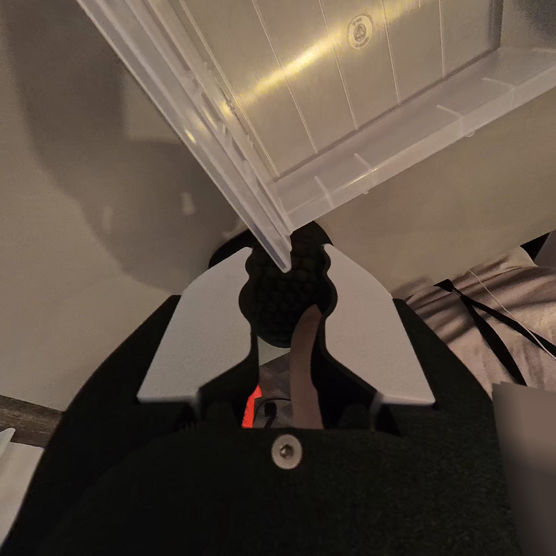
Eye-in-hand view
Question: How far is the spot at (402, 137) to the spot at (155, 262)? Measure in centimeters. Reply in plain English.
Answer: About 22.6 centimetres apart.

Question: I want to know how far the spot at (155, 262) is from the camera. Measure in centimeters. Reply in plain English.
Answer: It's 24.6 centimetres away.

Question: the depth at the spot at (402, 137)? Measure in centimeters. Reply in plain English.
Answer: Maybe 17.2 centimetres.

